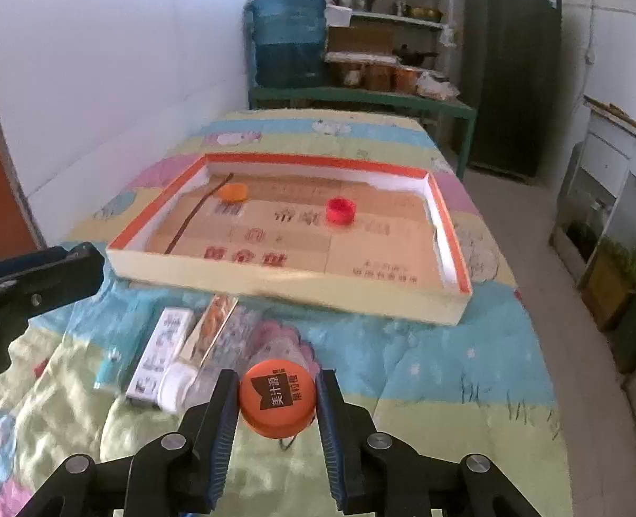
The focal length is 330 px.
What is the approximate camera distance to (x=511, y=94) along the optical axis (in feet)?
5.362

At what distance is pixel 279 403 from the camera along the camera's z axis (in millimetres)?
108

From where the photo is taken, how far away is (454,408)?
178 mm

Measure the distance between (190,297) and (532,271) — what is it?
1.362 m

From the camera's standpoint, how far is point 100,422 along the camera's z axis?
152 mm

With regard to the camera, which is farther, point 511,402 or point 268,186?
point 268,186

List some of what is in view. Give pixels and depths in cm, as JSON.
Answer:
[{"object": "tray", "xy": [281, 287], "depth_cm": 23.4}, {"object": "tube", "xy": [201, 350], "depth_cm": 18.6}, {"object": "white carton", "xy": [159, 356], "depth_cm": 18.7}, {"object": "red cap", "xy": [341, 210], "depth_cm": 33.6}, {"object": "orange bottle cap", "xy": [276, 401], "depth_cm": 10.9}]

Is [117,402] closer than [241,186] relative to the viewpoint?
Yes

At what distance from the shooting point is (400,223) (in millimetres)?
333

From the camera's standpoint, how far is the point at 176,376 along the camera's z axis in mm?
161

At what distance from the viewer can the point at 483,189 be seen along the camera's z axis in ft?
5.739

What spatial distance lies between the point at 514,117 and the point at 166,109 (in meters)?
2.096

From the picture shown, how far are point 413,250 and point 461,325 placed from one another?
9.1cm

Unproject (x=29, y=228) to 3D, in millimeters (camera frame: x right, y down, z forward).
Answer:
(-313, -44, 253)

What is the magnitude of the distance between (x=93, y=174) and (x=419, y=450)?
470 millimetres

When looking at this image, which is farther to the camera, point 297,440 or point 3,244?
point 3,244

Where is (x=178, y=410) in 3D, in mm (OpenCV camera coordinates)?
(-78, 85, 158)

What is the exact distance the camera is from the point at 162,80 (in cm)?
49.1
